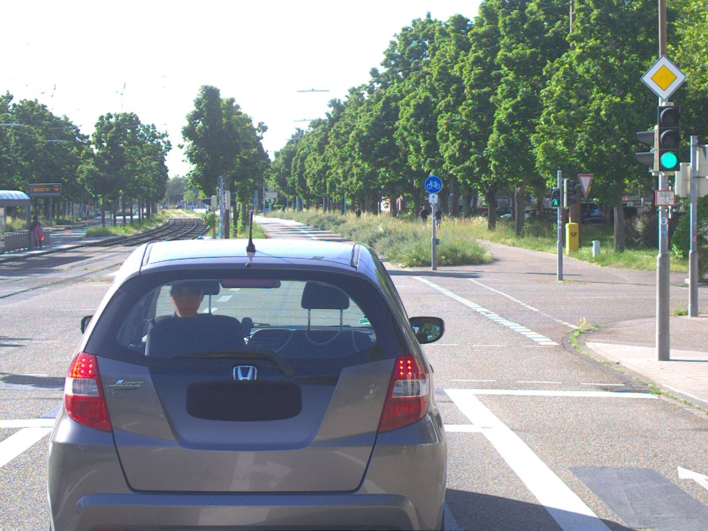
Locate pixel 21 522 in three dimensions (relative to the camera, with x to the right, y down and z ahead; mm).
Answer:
(-1782, 1367, 8113)

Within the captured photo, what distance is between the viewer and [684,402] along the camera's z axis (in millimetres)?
14964

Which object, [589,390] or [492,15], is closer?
[589,390]

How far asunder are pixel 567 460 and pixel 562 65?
47727 millimetres

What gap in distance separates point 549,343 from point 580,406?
8096 mm

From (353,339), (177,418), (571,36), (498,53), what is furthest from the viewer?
(498,53)

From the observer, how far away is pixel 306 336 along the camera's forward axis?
6420 millimetres

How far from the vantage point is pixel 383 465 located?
598cm

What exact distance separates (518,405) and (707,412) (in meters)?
1.73

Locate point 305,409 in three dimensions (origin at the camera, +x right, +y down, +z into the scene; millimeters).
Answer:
(-191, 565, 6012)

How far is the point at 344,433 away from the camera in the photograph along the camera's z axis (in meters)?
5.92

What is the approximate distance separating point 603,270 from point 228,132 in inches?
614

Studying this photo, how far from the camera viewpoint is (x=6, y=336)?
900 inches

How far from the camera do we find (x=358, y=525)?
5.89 m

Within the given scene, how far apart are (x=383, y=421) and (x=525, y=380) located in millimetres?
11007

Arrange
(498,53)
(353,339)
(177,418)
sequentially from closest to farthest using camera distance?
(177,418), (353,339), (498,53)

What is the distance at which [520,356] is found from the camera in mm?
20046

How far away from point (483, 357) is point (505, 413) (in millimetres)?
6406

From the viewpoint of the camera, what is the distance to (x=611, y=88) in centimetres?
5421

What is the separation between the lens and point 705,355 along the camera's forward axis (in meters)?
19.7

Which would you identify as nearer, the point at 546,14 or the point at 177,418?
the point at 177,418

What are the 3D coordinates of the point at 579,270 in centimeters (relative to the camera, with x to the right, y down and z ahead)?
(730, 16, 4925)
